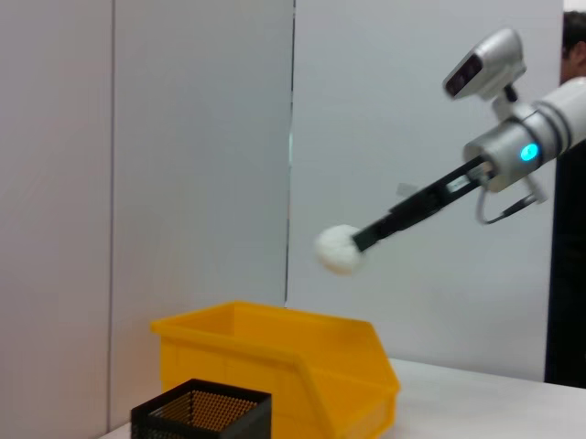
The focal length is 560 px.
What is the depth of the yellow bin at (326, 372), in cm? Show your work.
Actual size ≈ 23.8 cm
Opposite edges: (161, 354), (397, 392)
Apparent size = √((397 − 161)² + (392 − 354)²) = 239 px
Distance = focal length × actual size / apparent size = 560 × 23.8 / 239 = 55.8 cm
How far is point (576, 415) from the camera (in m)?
0.667
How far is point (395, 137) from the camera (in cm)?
87.2
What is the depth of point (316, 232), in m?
0.928
